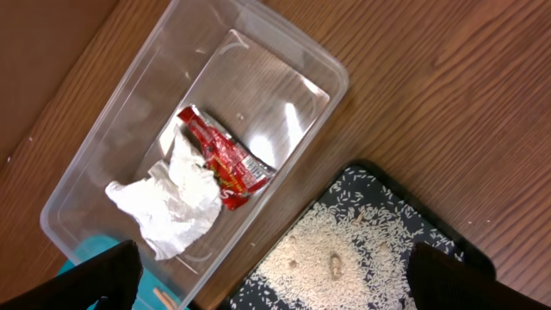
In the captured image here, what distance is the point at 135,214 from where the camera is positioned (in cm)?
35.6

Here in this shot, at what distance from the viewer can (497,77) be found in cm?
30.0

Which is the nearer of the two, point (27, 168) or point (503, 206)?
point (503, 206)

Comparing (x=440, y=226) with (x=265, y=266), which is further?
(x=265, y=266)

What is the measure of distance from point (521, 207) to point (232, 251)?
333 millimetres

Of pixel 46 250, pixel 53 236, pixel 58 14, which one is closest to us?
pixel 53 236

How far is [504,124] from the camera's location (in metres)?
0.300

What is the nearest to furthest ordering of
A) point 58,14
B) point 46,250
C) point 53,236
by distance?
point 53,236 → point 58,14 → point 46,250

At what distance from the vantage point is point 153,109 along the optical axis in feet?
1.132

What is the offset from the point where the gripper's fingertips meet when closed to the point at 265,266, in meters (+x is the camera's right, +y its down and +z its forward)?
(-0.009, 0.106, 0.254)

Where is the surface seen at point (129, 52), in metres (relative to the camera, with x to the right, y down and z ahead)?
(-0.200, -0.141, 0.386)

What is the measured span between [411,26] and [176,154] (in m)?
0.315

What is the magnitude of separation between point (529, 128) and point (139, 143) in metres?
0.455

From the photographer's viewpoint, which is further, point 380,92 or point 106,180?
point 106,180

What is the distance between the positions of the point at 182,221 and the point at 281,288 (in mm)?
147

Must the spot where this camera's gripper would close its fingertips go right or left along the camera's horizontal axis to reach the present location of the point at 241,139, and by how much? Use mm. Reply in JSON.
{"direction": "left", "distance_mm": 40}

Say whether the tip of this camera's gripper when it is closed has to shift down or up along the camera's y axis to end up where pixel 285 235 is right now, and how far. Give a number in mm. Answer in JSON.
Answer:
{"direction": "down", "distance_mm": 65}

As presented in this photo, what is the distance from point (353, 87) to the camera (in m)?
0.329

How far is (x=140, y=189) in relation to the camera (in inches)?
13.42

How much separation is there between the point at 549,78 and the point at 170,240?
47.2cm

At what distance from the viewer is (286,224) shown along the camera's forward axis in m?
0.347

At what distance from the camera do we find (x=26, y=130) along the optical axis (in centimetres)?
41.6

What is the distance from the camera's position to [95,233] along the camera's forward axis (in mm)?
387

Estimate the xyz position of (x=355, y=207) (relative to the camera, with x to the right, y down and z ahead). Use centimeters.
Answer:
(9.6, 6.3, 32.8)

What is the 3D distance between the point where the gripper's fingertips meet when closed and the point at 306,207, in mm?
252

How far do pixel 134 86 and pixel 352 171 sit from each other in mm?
256

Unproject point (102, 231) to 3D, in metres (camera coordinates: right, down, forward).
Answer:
(-0.240, 0.108, 0.390)
